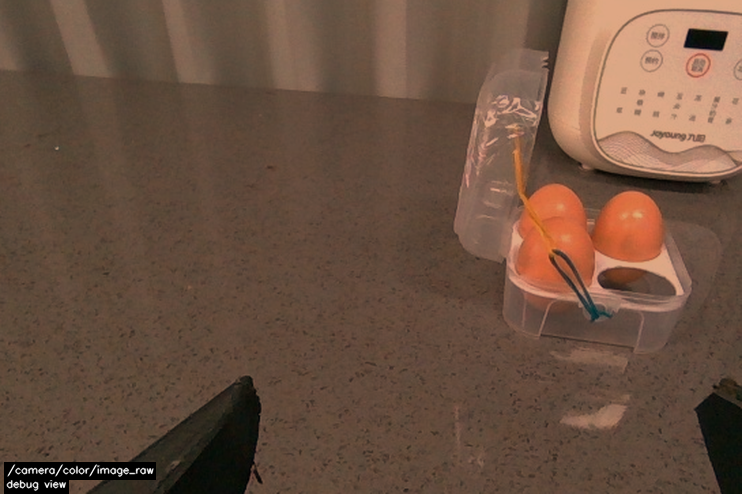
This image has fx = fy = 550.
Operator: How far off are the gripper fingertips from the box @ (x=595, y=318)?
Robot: 0.202 m.
